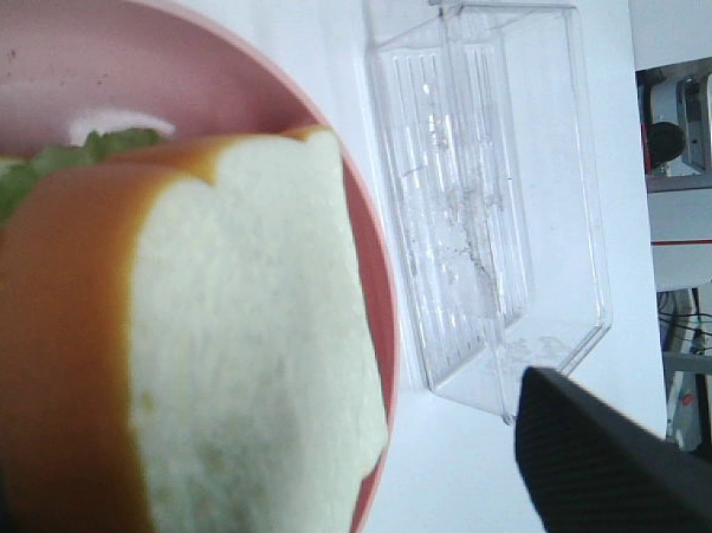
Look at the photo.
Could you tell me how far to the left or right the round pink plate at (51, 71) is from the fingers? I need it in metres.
left 0.07
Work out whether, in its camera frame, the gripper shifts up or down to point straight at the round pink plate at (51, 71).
up
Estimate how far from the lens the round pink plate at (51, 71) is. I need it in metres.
0.16
